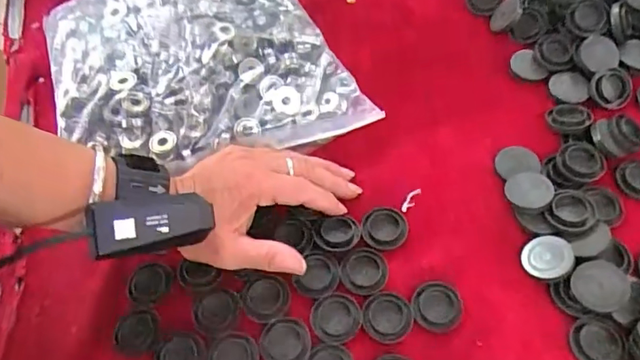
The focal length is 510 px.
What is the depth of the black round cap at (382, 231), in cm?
37.0
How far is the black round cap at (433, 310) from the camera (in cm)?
33.7
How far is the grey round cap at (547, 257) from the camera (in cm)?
34.6
